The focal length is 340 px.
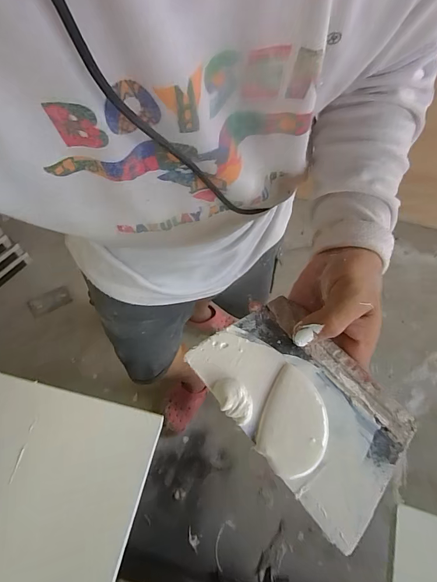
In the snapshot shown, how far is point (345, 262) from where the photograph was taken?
0.844ft

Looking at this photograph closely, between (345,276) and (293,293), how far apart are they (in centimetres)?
6.4

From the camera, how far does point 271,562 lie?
96.4cm

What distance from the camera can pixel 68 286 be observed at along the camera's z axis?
4.440 ft

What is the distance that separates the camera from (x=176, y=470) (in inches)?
41.61

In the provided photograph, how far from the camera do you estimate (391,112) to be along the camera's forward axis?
0.306 metres

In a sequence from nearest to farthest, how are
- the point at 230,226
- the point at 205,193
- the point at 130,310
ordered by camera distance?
1. the point at 205,193
2. the point at 230,226
3. the point at 130,310

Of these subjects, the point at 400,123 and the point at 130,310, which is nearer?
the point at 400,123

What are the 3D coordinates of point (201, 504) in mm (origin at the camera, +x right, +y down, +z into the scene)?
(-51, 641, 1019)

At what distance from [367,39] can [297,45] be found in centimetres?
6.8

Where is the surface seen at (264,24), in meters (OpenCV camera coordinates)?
(0.026, -0.148, 0.189)

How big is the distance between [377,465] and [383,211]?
0.669 ft

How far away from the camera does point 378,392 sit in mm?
238

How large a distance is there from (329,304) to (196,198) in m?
0.154

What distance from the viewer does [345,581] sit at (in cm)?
93.9

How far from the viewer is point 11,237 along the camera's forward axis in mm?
1273

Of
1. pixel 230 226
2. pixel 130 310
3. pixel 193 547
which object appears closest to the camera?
pixel 230 226

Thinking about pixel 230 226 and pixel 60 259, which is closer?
pixel 230 226

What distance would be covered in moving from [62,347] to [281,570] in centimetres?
98.5

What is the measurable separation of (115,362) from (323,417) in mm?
1109

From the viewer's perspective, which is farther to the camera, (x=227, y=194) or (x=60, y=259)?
(x=60, y=259)

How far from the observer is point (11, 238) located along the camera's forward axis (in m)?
1.272

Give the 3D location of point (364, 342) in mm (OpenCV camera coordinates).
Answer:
(107, 38, 251)
